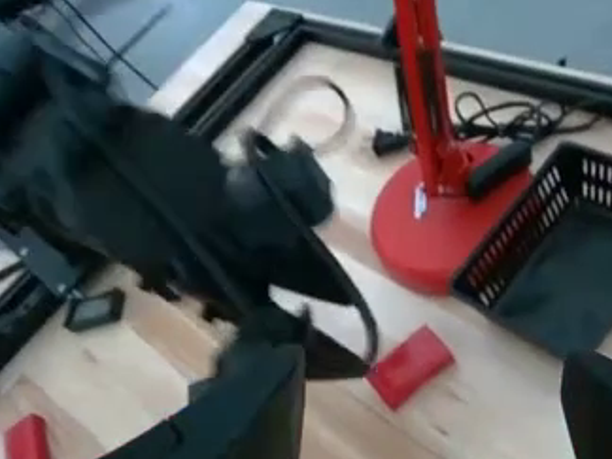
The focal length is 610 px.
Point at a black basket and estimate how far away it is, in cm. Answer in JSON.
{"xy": [552, 274], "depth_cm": 47.6}
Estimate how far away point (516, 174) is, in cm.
50.5
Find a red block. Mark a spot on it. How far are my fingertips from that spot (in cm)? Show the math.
Where the fingertips would meet: at (439, 372), depth: about 10.9 cm
Red block: at (422, 357), depth: about 46.2 cm
Forward = object depth - fingertip depth = 46.2 - 10.9 = 35.3 cm
Right of the fingertips: about 2.2 cm
Down from the fingertips: about 4.9 cm
Straight-line distance = sqrt(forward^2 + right^2 + down^2) = sqrt(35.3^2 + 2.2^2 + 4.9^2) = 35.7 cm
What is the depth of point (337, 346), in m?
0.368
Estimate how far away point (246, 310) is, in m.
0.313
